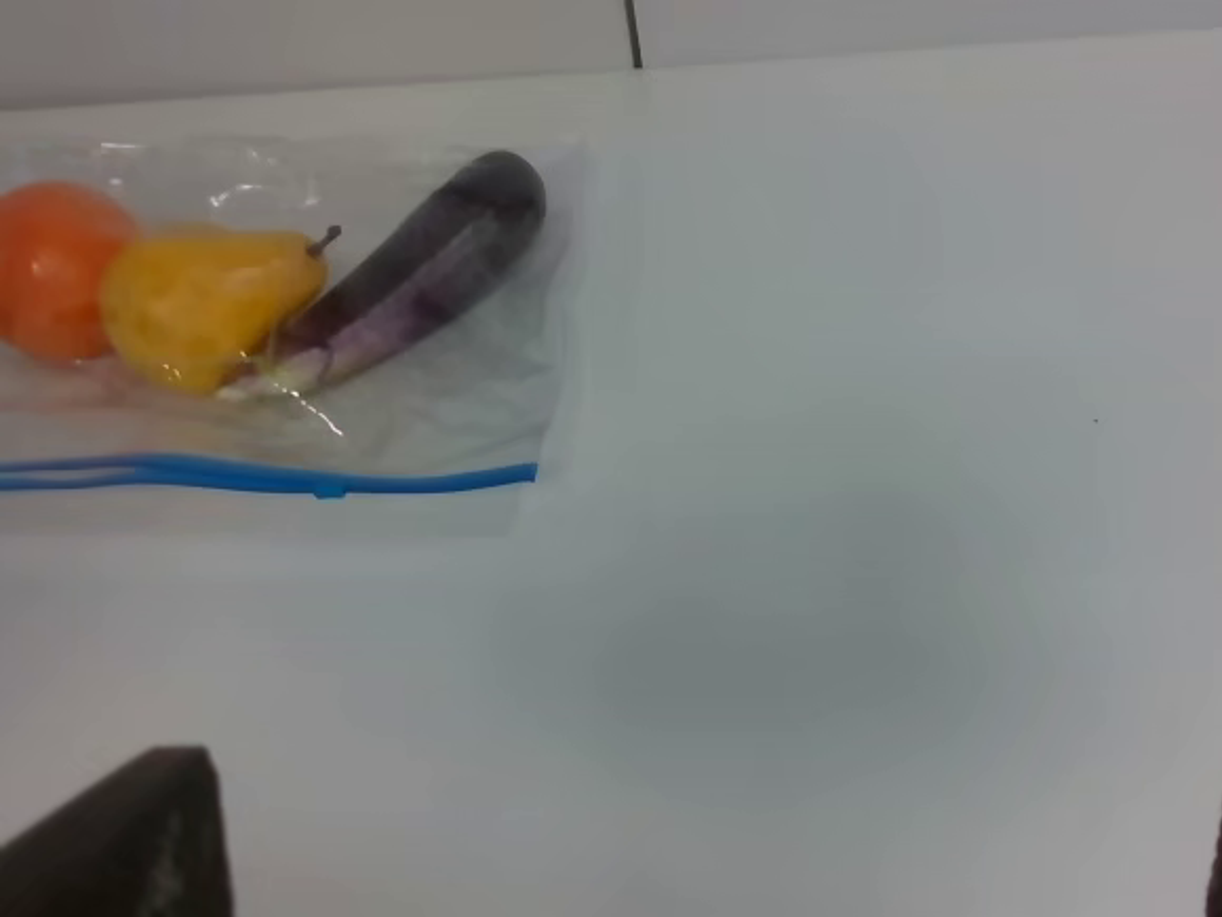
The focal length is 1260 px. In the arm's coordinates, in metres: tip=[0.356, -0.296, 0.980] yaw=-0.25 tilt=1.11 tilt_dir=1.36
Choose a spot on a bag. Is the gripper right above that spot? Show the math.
Bag: at (475, 386)
Going straight down, the gripper lands: below the picture
Gap right in the picture ≈ -0.106 m
Gap up in the picture ≈ 0.342 m
Picture right, in the arm's axes = (cos(yaw), sin(yaw)) = (cos(-0.25), sin(-0.25)) = (0.969, -0.247)
Picture up, in the arm's axes = (-sin(yaw), cos(yaw)) = (0.247, 0.969)
Move = gap right * picture right + gap up * picture up = -0.106 * (0.969, -0.247) + 0.342 * (0.247, 0.969) = (-0.018, 0.358) m
Target = tip + move = (0.356, -0.296) + (-0.018, 0.358) = (0.338, 0.062) m
Distance to move = sqrt((-0.018)^2 + 0.358^2) = 0.358 m
Lined up (within 0.02 m)? 0.358 >= 0.02, so no
